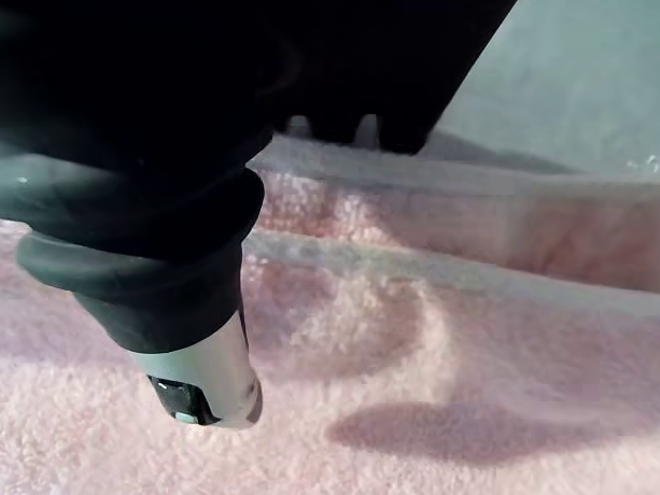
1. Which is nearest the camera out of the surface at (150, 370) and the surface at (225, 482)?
surface at (150, 370)
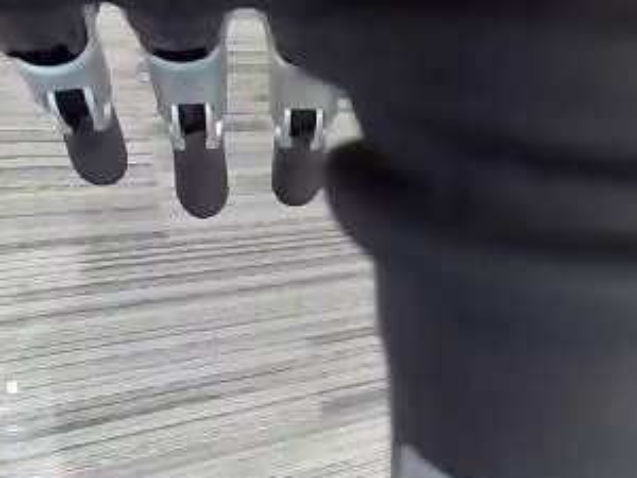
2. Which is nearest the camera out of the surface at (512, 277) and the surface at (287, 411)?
surface at (512, 277)
